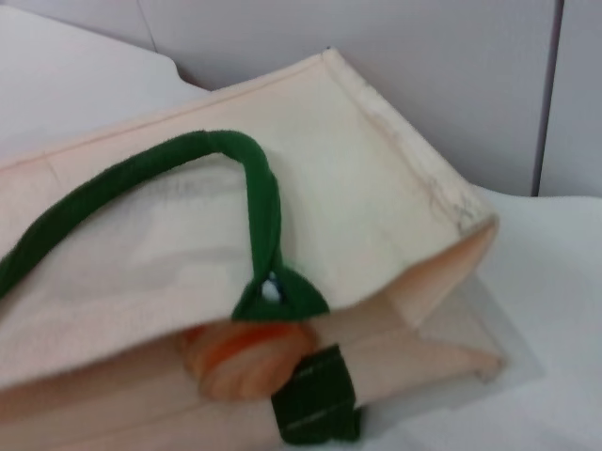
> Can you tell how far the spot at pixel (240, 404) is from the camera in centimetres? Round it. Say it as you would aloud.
Twenty-five centimetres.
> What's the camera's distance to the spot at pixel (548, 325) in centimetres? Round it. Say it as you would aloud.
Twenty-six centimetres.
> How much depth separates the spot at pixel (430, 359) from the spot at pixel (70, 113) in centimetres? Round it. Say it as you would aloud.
Twenty-seven centimetres.
